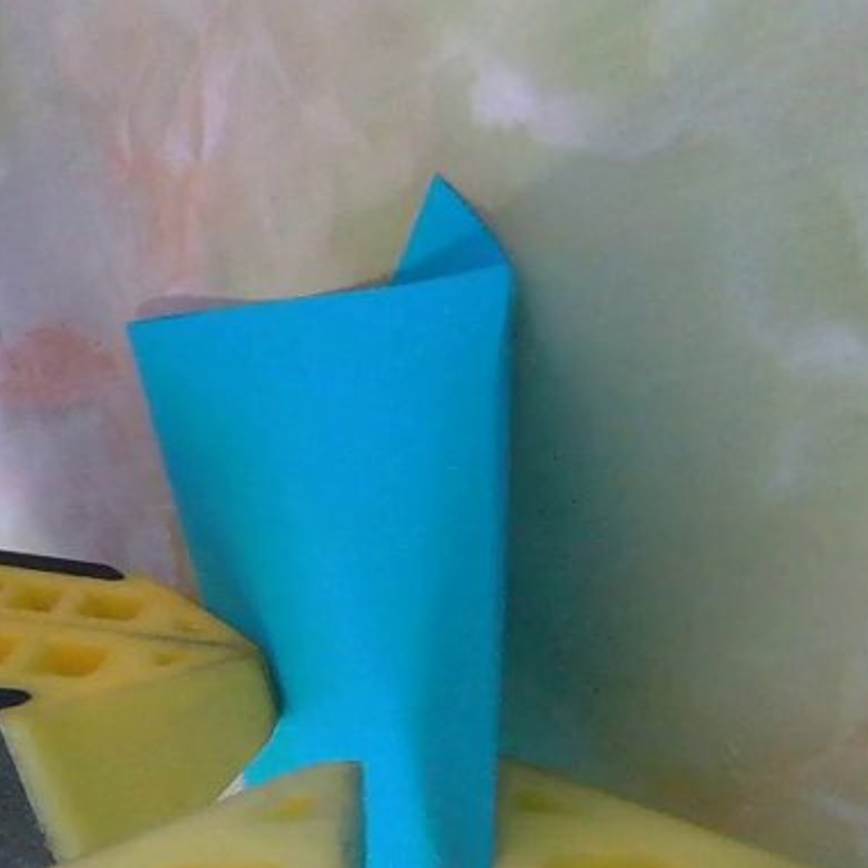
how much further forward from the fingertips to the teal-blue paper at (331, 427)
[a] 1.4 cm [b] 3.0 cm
b
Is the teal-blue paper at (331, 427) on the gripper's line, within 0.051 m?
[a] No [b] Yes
b
